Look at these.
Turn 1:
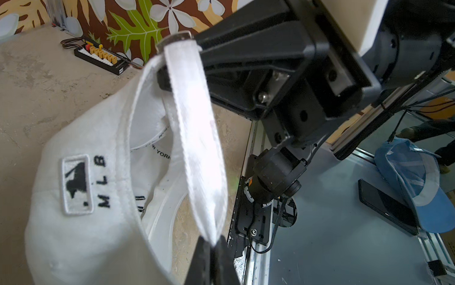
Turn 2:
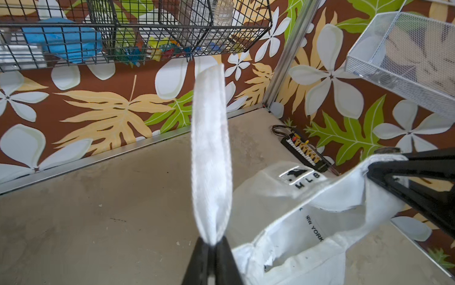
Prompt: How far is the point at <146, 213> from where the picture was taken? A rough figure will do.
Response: 40 centimeters

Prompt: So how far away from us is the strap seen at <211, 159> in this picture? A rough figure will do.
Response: 8 centimeters

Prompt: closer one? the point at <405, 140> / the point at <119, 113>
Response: the point at <119, 113>

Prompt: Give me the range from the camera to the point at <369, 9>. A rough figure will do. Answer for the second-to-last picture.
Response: 9 centimeters

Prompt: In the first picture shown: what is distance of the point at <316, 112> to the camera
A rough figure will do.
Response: 12 centimeters

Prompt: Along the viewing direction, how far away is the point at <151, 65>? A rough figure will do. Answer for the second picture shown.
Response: 42 centimeters

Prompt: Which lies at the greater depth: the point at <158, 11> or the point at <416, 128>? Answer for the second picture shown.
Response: the point at <416, 128>

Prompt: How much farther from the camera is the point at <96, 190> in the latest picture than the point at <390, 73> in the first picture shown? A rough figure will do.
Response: 24 centimeters

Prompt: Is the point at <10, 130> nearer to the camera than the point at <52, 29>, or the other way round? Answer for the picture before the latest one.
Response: the point at <10, 130>

